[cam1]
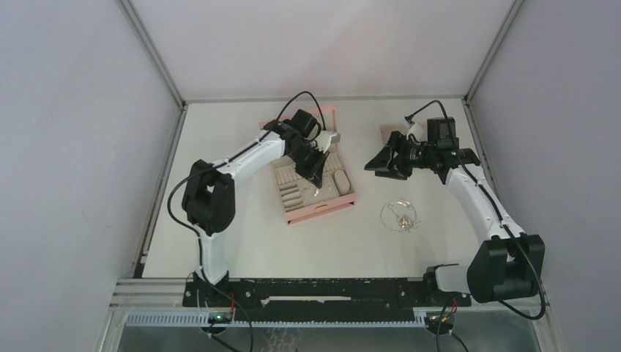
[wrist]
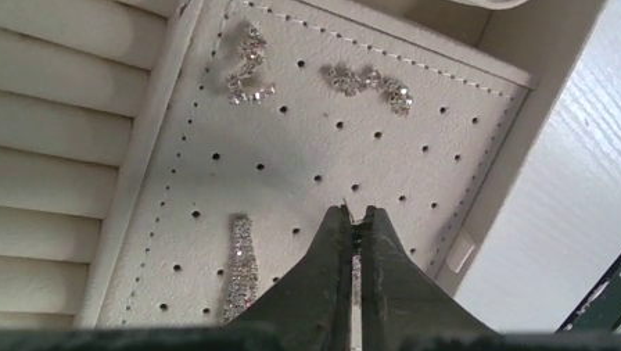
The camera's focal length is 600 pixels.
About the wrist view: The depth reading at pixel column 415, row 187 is 17 cm.
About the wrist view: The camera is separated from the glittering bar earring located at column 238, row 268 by 17 cm.
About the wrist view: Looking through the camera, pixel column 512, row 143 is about 18 cm away.
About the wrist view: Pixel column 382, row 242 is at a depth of 11 cm.
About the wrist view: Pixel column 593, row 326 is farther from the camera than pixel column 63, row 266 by 22 cm.
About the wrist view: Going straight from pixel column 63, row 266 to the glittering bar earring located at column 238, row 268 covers 4 cm.
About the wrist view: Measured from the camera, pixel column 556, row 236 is 32 cm away.
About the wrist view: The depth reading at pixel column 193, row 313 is 17 cm.
